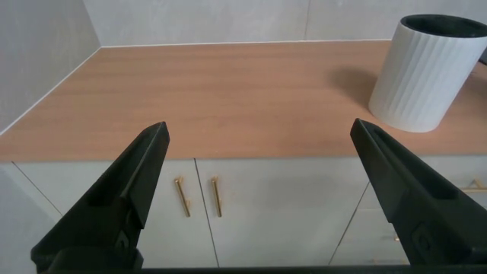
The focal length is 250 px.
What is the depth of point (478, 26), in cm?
44.7
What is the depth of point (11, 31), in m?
0.596
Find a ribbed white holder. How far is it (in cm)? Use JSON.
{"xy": [424, 71], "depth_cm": 44.7}
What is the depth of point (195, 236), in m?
0.784
